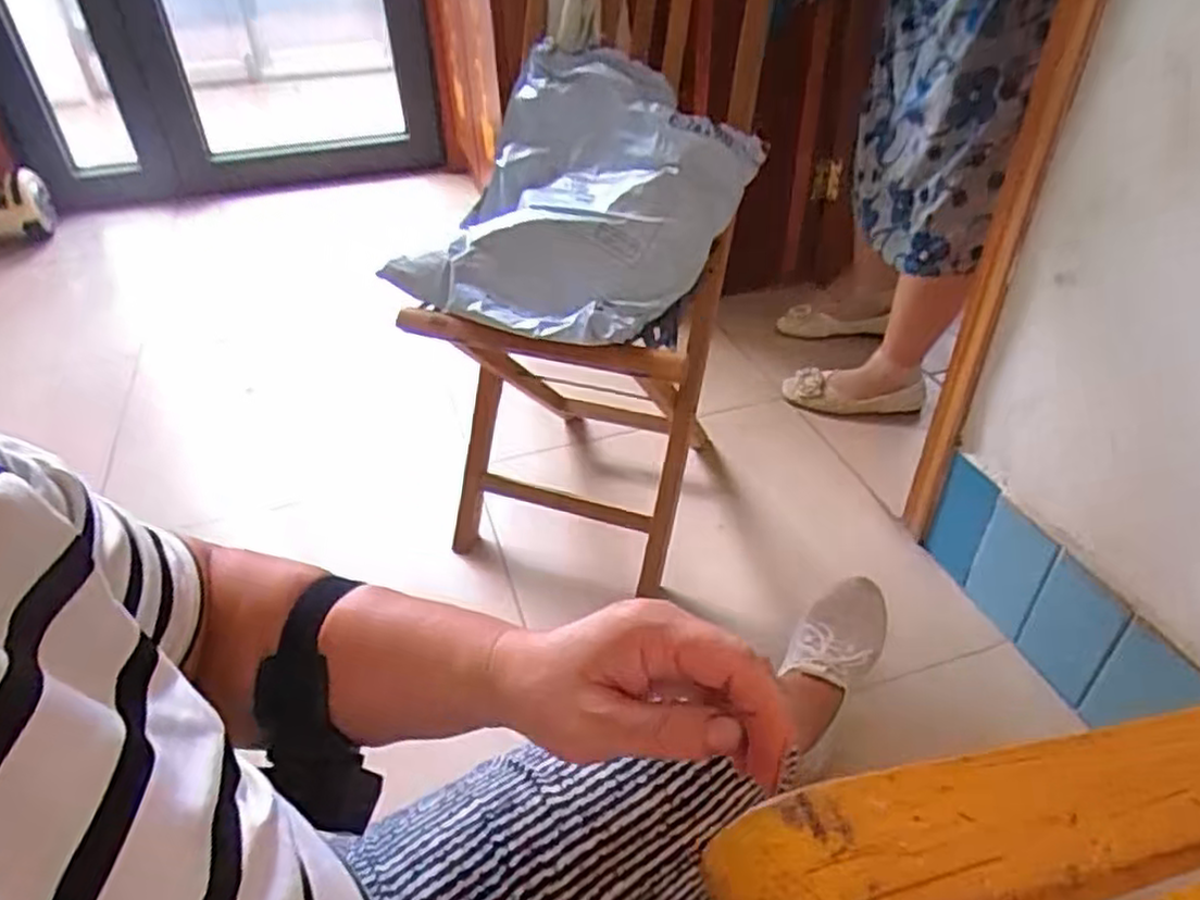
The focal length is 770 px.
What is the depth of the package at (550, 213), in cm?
97.8
